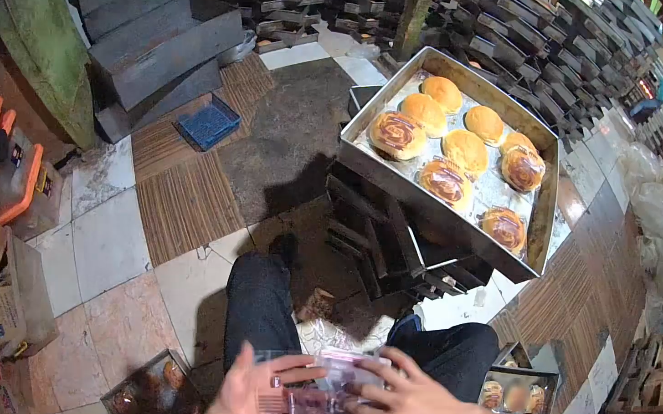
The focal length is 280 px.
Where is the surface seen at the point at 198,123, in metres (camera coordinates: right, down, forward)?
(-0.596, -0.387, 1.125)

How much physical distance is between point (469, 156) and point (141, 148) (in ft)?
4.188

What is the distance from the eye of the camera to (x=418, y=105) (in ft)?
1.713

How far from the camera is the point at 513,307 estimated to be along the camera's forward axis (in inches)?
36.88

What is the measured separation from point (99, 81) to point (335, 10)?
1352mm

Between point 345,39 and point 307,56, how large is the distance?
1.320 m

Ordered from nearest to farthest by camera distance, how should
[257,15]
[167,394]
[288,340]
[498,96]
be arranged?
[288,340]
[498,96]
[167,394]
[257,15]

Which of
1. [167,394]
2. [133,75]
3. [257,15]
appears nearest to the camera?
[167,394]

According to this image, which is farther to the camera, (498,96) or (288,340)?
(498,96)

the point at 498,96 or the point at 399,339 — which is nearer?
the point at 498,96

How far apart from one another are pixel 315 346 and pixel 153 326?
1.887 ft

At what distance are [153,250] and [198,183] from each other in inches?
12.59

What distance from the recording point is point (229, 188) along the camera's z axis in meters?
1.030

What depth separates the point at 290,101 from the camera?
1.255 metres

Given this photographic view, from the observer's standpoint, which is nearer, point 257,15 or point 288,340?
point 288,340

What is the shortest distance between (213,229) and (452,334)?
844 mm

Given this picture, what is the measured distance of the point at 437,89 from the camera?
0.553 metres

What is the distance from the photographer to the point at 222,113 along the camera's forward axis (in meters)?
1.170

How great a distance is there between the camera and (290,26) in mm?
1305

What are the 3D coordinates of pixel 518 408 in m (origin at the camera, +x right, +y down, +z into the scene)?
(0.605, 0.623, 0.561)

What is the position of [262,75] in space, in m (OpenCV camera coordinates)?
(-0.354, -0.695, 1.323)

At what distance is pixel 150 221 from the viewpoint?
92.5 centimetres

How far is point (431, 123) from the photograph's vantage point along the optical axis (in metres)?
0.510
